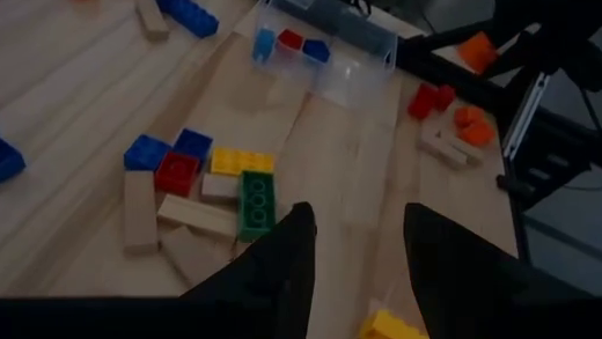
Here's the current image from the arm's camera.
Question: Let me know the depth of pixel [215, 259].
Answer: Roughly 34.1 cm

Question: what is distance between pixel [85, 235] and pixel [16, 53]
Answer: Roughly 23.3 cm

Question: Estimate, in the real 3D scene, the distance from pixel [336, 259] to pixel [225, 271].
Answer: Roughly 33.0 cm

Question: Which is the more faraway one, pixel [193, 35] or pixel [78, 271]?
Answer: Pixel [193, 35]

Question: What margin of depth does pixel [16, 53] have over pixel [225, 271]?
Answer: Roughly 34.7 cm

